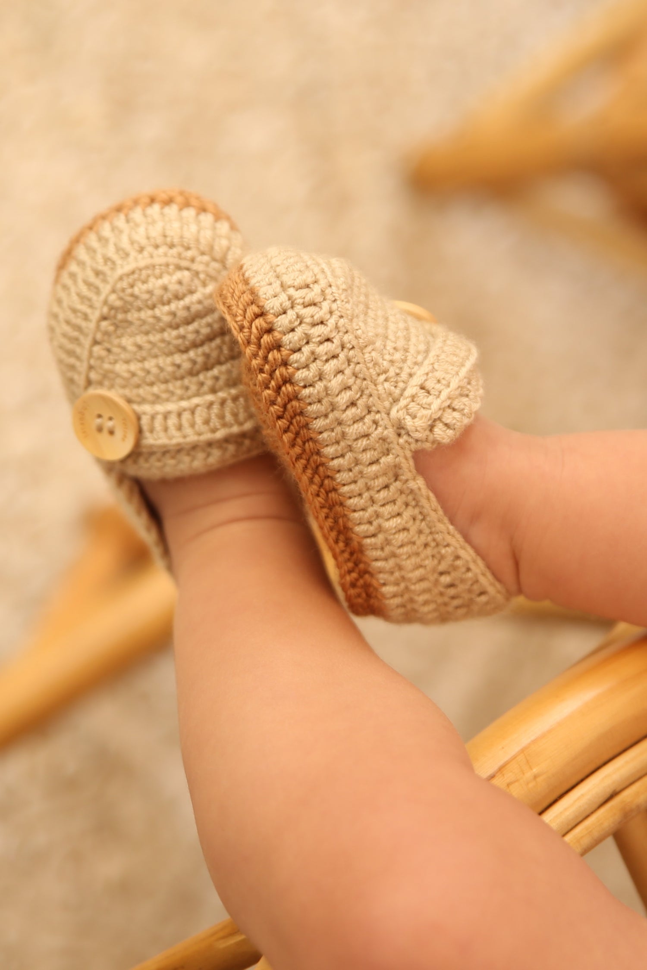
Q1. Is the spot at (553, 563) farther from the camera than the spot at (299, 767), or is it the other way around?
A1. spot at (553, 563)

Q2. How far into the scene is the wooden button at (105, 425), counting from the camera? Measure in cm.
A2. 29.3

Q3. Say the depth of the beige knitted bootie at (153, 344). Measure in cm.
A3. 28.9

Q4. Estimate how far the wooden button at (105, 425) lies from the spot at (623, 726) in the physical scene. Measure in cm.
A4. 14.0

